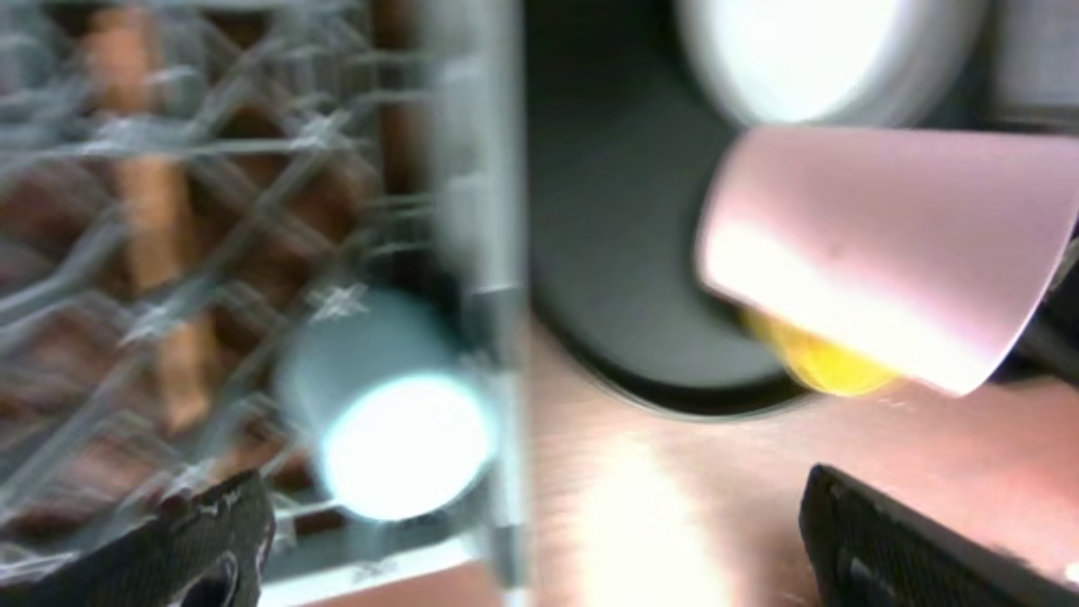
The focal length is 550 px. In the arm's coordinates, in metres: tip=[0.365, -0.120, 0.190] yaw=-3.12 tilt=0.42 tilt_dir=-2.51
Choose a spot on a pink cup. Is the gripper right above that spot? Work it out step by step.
Pink cup: at (885, 235)
Where the gripper would land: (417, 309)
Offset right in the image ≈ 0.114 m
Offset up in the image ≈ 0.041 m
Image right, in the arm's axes = (cos(yaw), sin(yaw)) = (cos(-3.12), sin(-3.12)) = (-1.000, -0.022)
Image up, in the arm's axes = (-sin(yaw), cos(yaw)) = (0.022, -1.000)
Move = offset right × image right + offset up × image up = 0.114 × (-1.000, -0.022) + 0.041 × (0.022, -1.000) = (-0.113, -0.044) m
Goal = tip + move = (0.365, -0.120) + (-0.113, -0.044) = (0.252, -0.164) m
Distance to move = √((-0.113)² + (-0.044)²) = 0.121 m
Lined up (within 0.02 m)? 0.121 ≥ 0.02, so no
